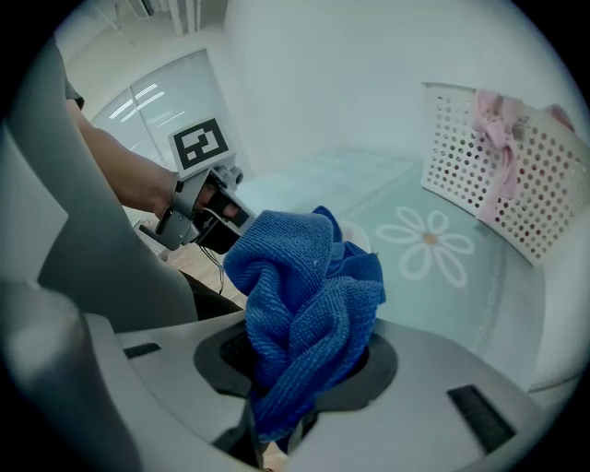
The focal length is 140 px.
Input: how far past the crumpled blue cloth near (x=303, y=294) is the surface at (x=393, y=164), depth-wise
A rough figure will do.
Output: Around 27cm
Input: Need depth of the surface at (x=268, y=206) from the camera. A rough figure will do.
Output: Around 32cm
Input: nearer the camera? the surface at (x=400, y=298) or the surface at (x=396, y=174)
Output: The surface at (x=400, y=298)
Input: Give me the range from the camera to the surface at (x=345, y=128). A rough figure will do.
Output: Around 53cm
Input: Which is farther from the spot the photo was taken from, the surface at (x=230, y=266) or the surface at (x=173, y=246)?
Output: The surface at (x=173, y=246)
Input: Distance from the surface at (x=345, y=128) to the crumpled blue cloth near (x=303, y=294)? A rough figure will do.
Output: Around 73cm
